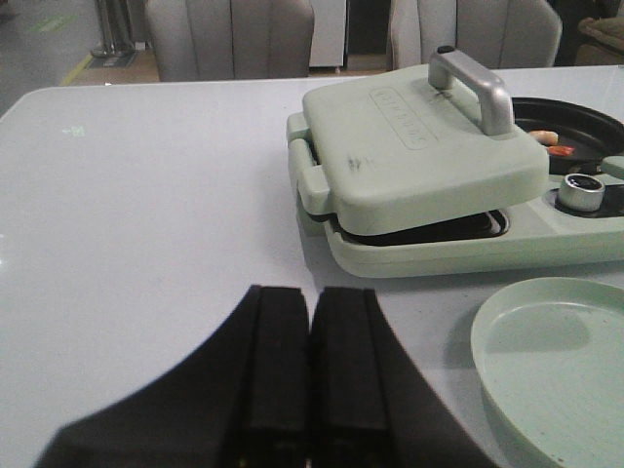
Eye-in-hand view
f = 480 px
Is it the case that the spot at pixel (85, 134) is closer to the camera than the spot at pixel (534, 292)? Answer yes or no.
No
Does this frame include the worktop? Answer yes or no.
Yes
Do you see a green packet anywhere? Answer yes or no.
No
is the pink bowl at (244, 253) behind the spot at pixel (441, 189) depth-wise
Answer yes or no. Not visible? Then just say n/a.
n/a
